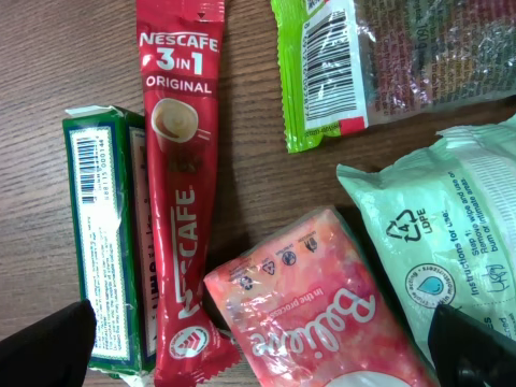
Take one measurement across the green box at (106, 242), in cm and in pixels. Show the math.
True size: about 2.8 cm
Edge pixels: (76, 246), (152, 238)
Apparent size = sqrt((152 - 76)^2 + (246 - 238)^2) = 76 px
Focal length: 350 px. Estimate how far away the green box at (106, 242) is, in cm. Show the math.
Depth = focal length * true size / apparent size = 350 * 2.8 / 76 = 12.9 cm
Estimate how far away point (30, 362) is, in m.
0.070
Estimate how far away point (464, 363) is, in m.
0.079
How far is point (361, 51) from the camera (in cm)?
11.0
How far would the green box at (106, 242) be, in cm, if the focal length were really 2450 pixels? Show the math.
Depth = focal length * true size / apparent size = 2450 * 2.8 / 76 = 90.3 cm
